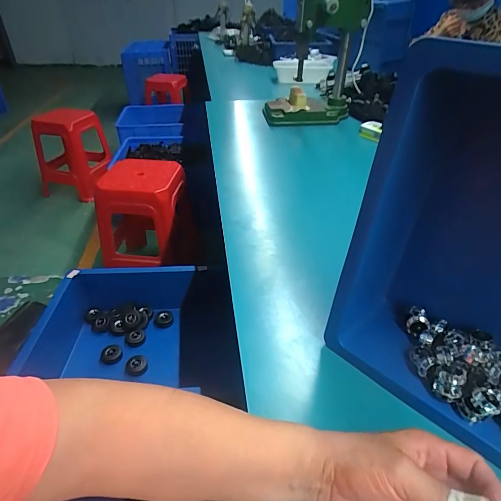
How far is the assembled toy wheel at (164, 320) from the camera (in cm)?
74.6
